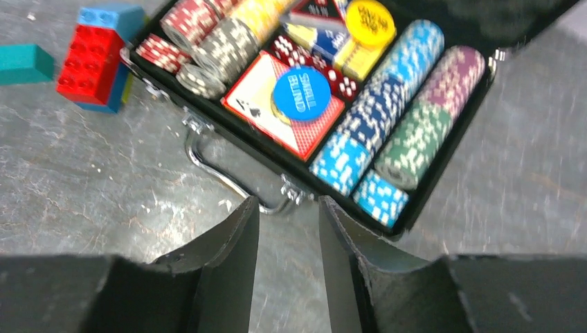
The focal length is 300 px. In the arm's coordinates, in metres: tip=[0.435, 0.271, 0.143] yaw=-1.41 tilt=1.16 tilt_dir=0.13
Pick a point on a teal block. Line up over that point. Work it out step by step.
Teal block: at (27, 64)
Where the gripper would land: (281, 224)
Offset right in the image ≈ -0.232 m
Offset up in the image ≈ 0.141 m
Image right, in the arm's axes = (cos(yaw), sin(yaw)) = (cos(-1.41), sin(-1.41)) = (0.160, -0.987)
Image up, in the arm's axes = (-sin(yaw), cos(yaw)) = (0.987, 0.160)
Move = offset right × image right + offset up × image up = -0.232 × (0.160, -0.987) + 0.141 × (0.987, 0.160) = (0.102, 0.252) m
Target = tip + move = (0.435, 0.271) + (0.102, 0.252) = (0.537, 0.523) m
Distance to move = √(0.102² + 0.252²) = 0.272 m
Lined up already (within 0.02 m)? 0.272 ≥ 0.02, so no
